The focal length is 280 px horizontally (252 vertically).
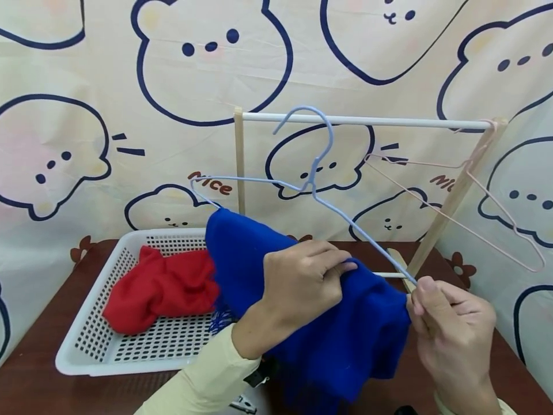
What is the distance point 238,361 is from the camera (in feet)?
0.890

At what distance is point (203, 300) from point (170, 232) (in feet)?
0.734

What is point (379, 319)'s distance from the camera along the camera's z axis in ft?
1.009

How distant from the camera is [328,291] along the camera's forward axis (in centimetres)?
28.9

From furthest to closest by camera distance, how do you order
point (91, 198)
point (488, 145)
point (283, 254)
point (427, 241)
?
point (91, 198) → point (427, 241) → point (488, 145) → point (283, 254)

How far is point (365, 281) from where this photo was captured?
0.316 m

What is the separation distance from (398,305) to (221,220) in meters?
0.257

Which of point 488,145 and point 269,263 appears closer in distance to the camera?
point 269,263

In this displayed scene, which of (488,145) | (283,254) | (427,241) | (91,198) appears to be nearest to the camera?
(283,254)

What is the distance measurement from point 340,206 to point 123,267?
554 millimetres

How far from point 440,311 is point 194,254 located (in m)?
0.540

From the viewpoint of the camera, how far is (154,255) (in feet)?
2.062

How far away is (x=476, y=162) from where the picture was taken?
1.606 feet

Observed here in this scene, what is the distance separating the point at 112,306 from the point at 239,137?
1.392 feet

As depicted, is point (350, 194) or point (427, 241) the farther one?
point (350, 194)

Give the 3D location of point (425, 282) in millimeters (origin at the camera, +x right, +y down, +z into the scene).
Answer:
(140, 78, 259)

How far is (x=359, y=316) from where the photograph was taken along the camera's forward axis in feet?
1.053

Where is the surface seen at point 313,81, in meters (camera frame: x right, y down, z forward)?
(0.068, -0.260, 0.514)

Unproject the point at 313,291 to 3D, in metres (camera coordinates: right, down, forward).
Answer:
(0.037, 0.094, 0.277)

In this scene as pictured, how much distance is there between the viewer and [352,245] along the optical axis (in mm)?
834

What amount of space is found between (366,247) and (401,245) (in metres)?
0.104

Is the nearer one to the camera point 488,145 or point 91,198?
point 488,145

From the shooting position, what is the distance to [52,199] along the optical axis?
1.854 feet
